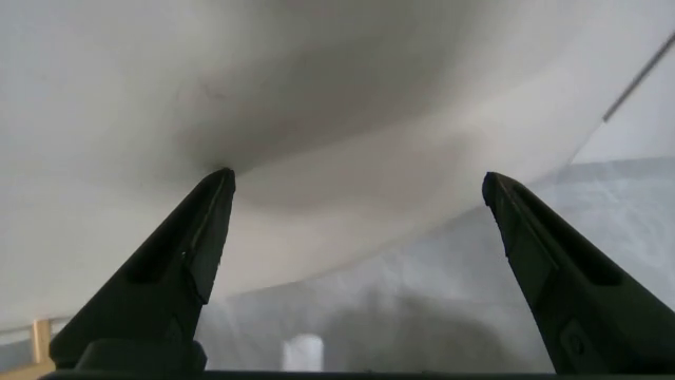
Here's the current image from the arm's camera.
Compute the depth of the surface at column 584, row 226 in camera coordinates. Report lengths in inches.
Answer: 22.3 in
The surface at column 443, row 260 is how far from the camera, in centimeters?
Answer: 66.1 cm
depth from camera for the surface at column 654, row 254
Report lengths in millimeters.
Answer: 520 mm
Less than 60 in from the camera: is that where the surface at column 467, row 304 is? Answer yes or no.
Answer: yes
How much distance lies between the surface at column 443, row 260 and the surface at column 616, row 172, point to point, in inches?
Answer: 12.4 in
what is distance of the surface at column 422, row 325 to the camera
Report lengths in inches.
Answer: 26.1 in
